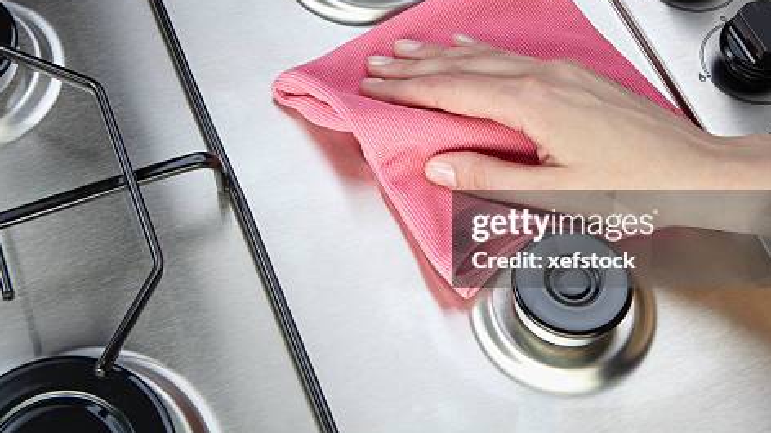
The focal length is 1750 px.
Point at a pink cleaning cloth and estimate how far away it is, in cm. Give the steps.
Pixel: (427, 133)
Edge pixels: (361, 146), (574, 5)
Size in the image = √((574 − 361)² + (146 − 5)²) = 255 px
Physical size ≈ 12.1 cm
Distance from the camera = focal length × physical size ÷ size in the image = 1750 × 12.1 ÷ 255 = 83.0 cm
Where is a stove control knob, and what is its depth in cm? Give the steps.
Pixel: (760, 44)
Edge pixels: (755, 85), (765, 0)
Size in the image = √((765 − 755)² + (85 − 0)²) = 86 px
Physical size ≈ 4.1 cm
Distance from the camera = focal length × physical size ÷ size in the image = 1750 × 4.1 ÷ 86 = 83.4 cm
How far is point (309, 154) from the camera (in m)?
0.826
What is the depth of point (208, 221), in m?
0.806
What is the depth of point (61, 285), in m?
0.785
